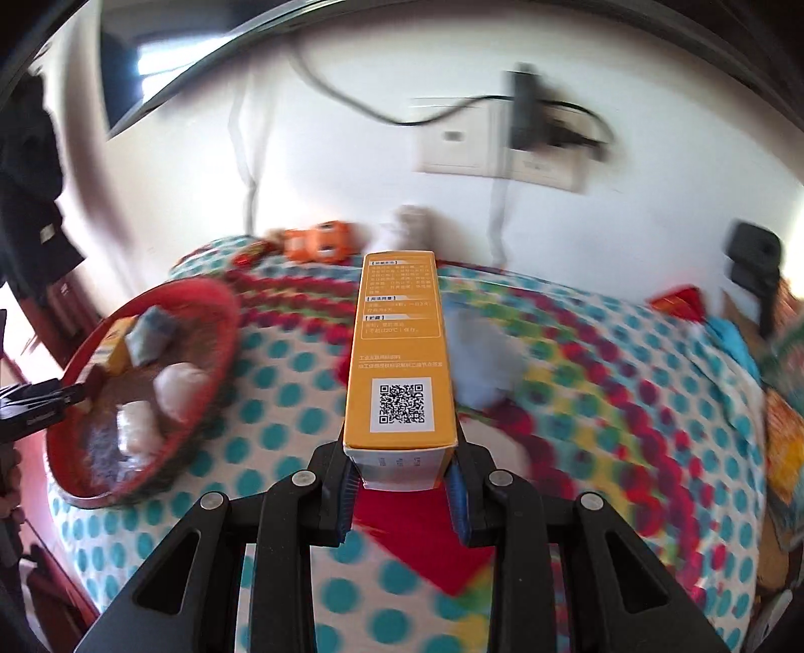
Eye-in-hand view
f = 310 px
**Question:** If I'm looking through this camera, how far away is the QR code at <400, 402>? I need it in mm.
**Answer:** About 92 millimetres from the camera.

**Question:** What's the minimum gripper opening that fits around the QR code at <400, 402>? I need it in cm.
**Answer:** Best guess: 1.8 centimetres.

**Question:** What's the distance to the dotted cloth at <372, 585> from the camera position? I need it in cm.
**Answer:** The depth is 14.0 centimetres.

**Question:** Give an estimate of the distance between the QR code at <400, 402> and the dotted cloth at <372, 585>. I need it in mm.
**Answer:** 136 millimetres or so.

